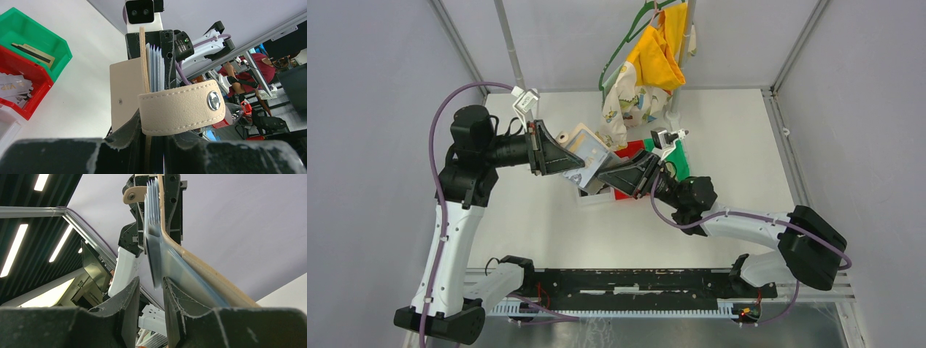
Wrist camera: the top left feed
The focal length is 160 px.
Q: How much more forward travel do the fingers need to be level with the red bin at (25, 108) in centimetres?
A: Approx. 11.5 centimetres
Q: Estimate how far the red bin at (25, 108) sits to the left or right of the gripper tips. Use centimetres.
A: Left 30.6 centimetres
